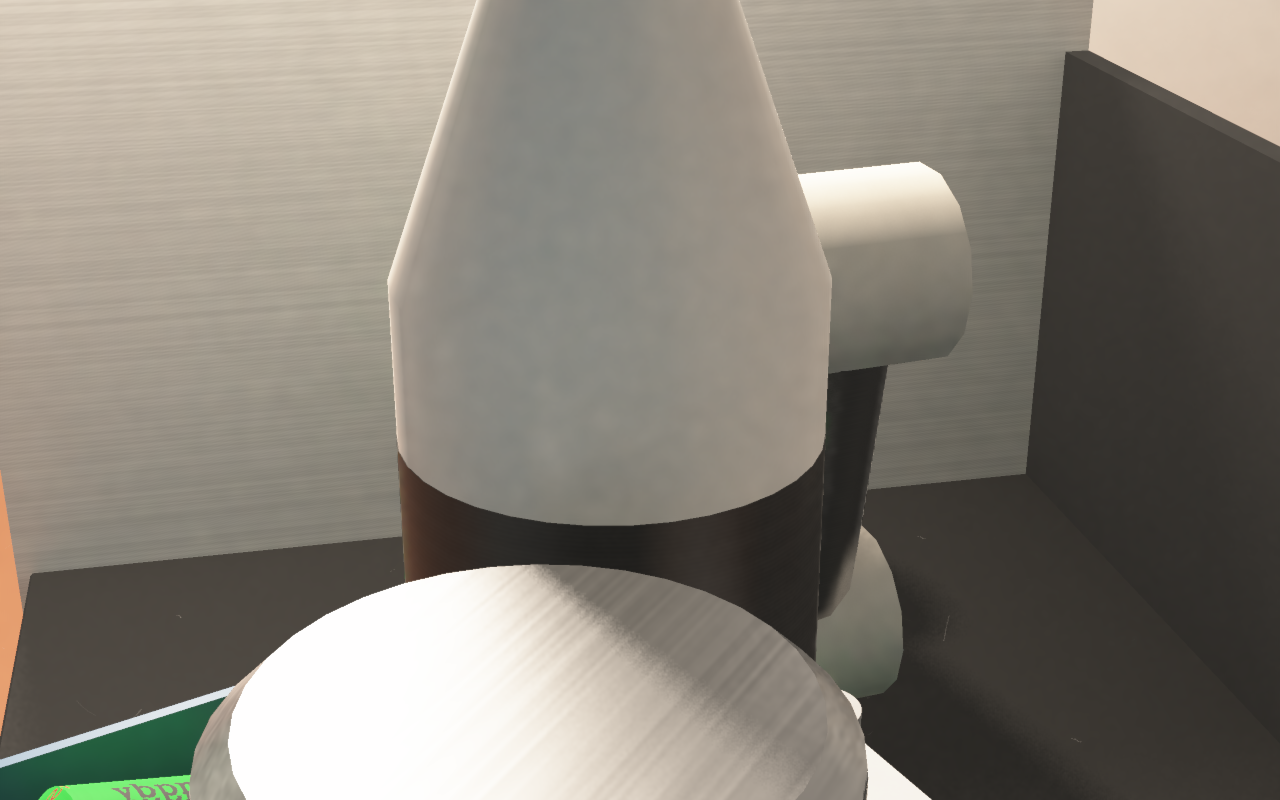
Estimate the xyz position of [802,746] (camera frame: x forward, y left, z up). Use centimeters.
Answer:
(17.1, -1.5, -3.3)

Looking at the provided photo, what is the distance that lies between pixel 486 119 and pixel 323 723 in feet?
0.27

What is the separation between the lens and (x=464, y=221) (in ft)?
0.73

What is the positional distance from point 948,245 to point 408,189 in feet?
2.04

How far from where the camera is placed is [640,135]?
8.51 inches

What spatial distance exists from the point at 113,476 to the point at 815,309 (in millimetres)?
1274

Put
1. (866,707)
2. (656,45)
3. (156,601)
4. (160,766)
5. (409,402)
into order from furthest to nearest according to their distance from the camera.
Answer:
(156,601) → (866,707) → (160,766) → (409,402) → (656,45)

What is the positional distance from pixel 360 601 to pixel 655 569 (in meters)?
0.05

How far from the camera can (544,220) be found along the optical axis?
8.56 inches

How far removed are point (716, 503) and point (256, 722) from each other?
7.4 cm

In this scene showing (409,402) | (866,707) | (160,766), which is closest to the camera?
(409,402)

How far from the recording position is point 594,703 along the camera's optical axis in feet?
0.58

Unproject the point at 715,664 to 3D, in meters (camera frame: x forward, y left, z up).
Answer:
(0.184, -0.008, -0.027)

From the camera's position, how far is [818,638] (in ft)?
3.21

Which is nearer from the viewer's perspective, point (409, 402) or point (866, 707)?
point (409, 402)

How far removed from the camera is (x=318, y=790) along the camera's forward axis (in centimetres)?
16.4

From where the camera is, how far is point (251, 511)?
146.4 centimetres

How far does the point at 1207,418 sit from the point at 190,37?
78.0cm

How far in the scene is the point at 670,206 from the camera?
0.22m

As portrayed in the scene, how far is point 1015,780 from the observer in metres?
1.19

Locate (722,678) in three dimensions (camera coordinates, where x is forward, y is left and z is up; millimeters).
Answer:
(181, -8, -28)

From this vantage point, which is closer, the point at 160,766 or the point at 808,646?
the point at 808,646
